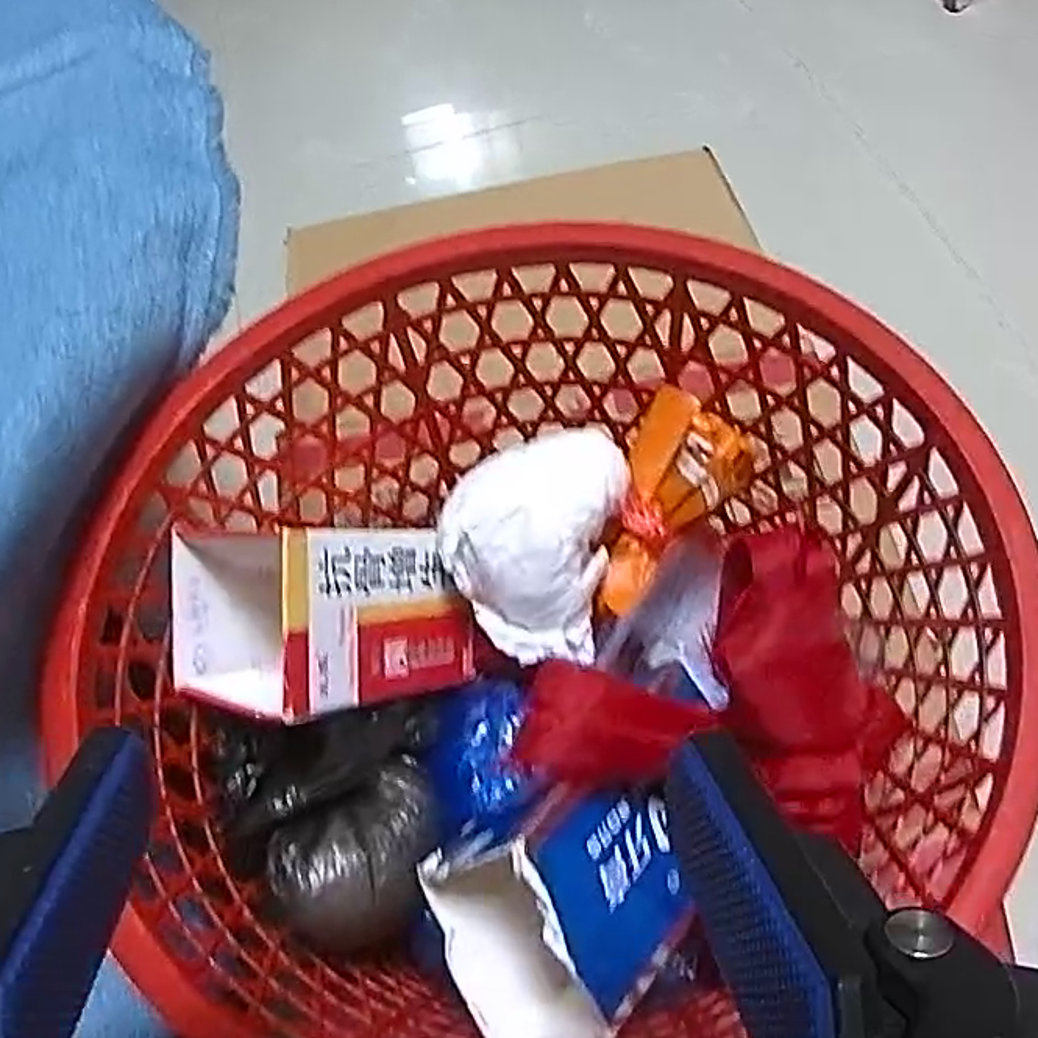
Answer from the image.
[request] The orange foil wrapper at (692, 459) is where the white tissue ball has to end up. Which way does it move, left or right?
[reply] right
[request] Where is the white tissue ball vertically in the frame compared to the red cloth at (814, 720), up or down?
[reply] up
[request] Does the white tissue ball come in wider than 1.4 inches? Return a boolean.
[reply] true
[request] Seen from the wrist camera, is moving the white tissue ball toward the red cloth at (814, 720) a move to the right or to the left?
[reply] right
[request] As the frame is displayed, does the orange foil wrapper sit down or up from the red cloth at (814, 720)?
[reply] up
